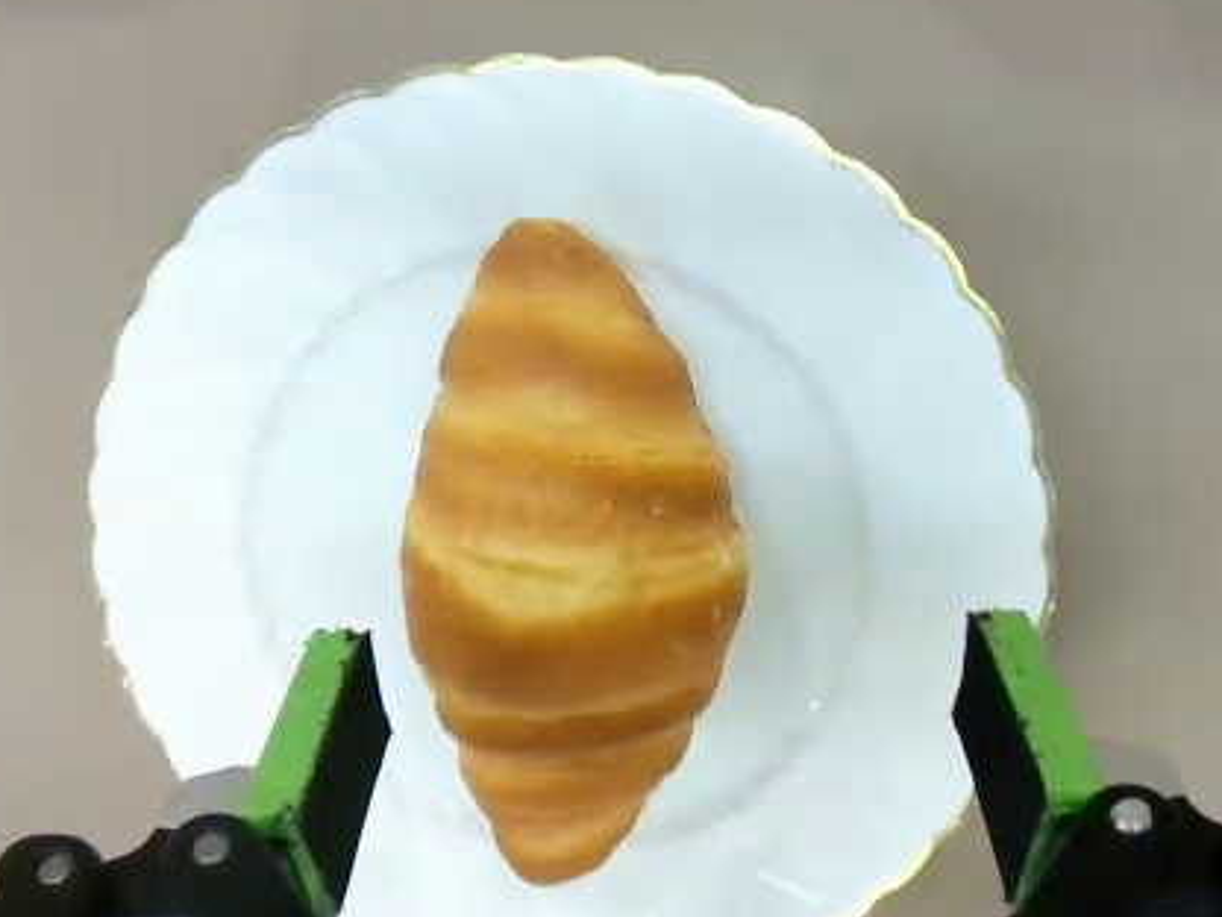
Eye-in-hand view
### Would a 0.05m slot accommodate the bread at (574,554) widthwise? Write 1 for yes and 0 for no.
0

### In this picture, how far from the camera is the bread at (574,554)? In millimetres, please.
~193mm.

